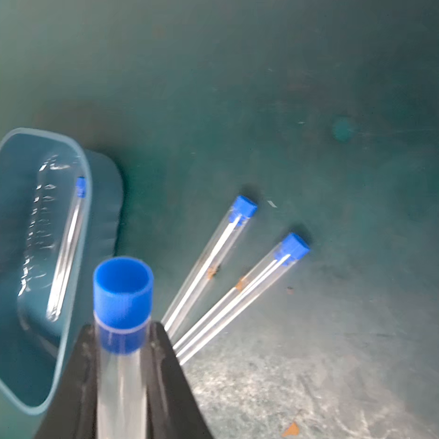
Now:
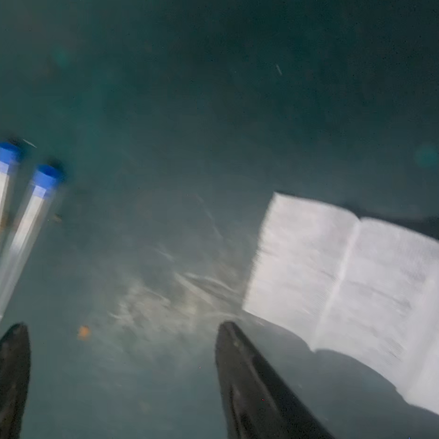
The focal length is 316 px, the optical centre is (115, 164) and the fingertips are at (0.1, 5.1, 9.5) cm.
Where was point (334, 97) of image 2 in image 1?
out of view
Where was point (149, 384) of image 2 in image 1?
out of view
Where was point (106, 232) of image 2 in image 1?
[359, 327]
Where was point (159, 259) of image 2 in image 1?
out of view
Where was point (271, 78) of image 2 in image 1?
out of view
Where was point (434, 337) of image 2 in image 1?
out of view
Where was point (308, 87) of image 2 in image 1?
out of view
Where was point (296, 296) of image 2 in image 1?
out of view
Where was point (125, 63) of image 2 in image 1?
out of view
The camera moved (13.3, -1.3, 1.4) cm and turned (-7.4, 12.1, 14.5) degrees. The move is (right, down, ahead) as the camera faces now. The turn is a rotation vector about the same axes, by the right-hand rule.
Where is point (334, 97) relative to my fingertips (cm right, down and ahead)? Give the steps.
In image 1: out of view, so can't triangulate
Estimated depth ≈ 15.7 cm
Right of the camera ≈ 10.8 cm
Down from the camera ≈ -3.1 cm
From the fingertips = (right, down, depth) − fingertips = (10.8, -3.1, 15.7) − (0.1, 5.1, 9.5) = (10.7, -8.2, 6.2) cm
Is that point where the fingertips would close? no
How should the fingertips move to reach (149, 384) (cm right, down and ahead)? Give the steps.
In image 1: out of view, so can't triangulate
Estimated depth ≈ 22.7 cm
Right of the camera ≈ 2.4 cm
Down from the camera ≈ 14.8 cm
From the fingertips = (right, down, depth) − fingertips = (2.4, 14.8, 22.7) − (0.1, 5.1, 9.5) = (2.3, 9.7, 13.2) cm
Is that point where the fingertips would close? no
